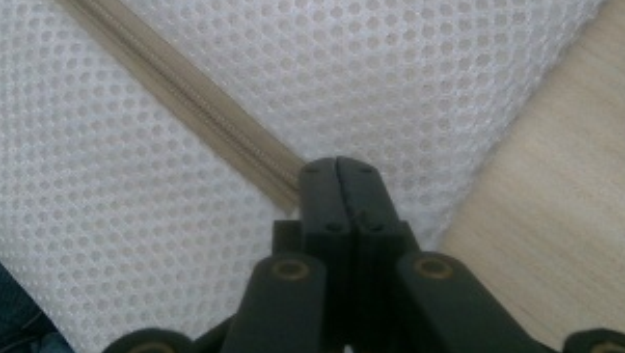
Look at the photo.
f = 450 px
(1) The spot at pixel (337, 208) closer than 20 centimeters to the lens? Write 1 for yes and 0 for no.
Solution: 1
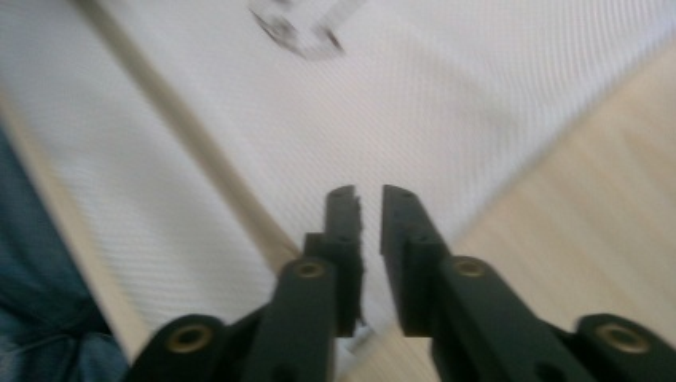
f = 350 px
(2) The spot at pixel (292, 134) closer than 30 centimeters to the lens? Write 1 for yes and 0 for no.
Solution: 1
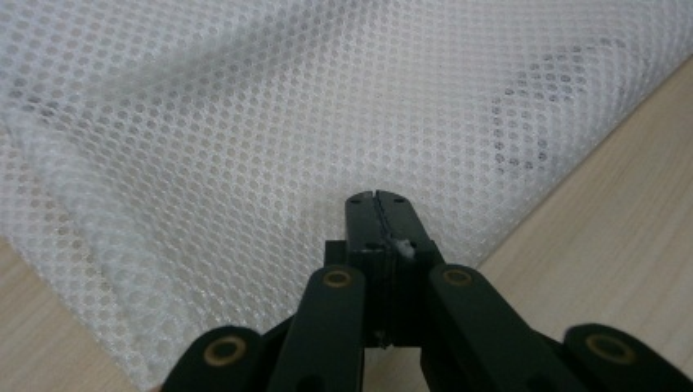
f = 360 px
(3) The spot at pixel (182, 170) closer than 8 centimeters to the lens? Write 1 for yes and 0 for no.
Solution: 0
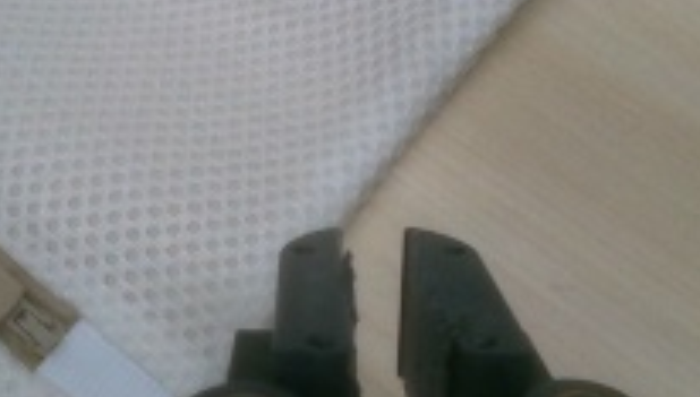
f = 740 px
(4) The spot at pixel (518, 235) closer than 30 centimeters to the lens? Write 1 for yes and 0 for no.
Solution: 1
